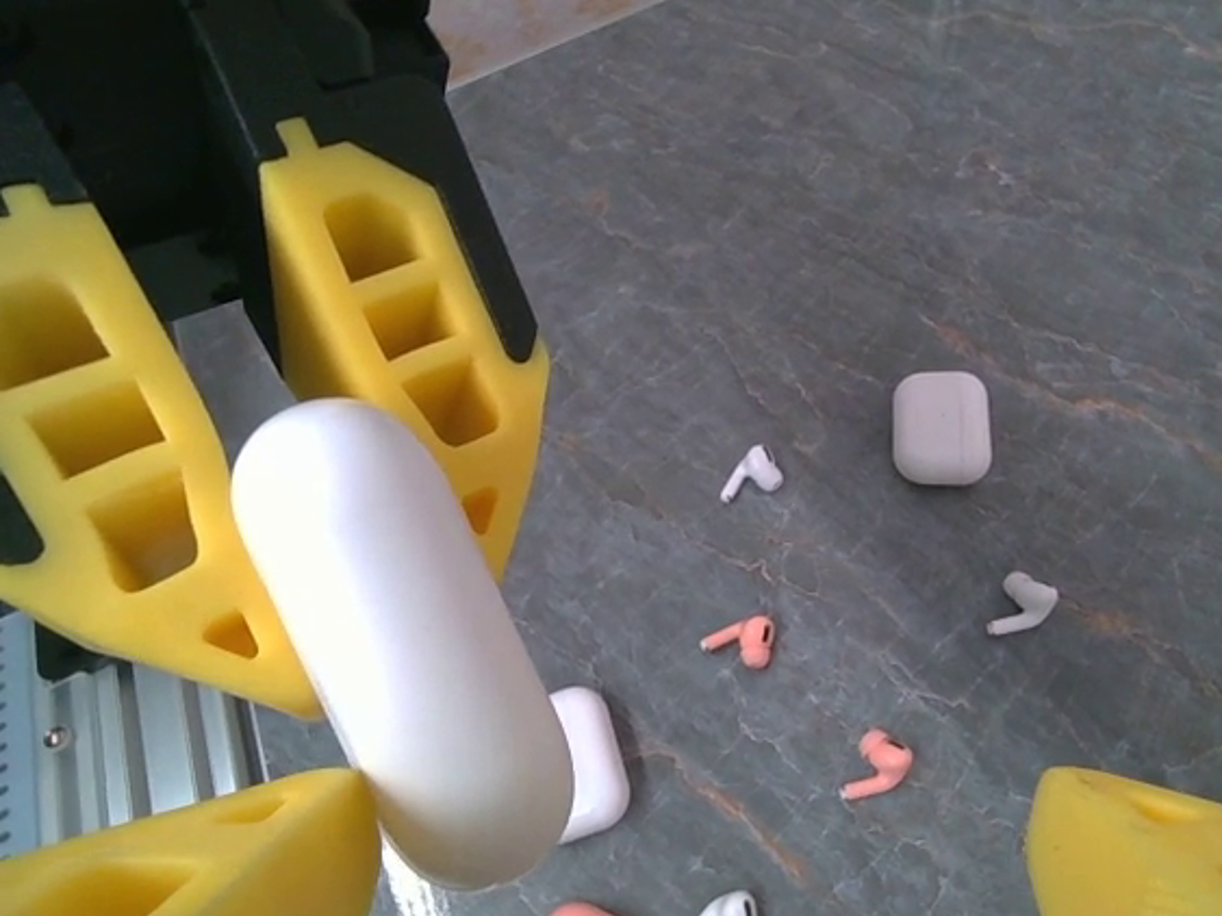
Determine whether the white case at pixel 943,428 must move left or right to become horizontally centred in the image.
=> left
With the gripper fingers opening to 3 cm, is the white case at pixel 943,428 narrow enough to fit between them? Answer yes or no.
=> no
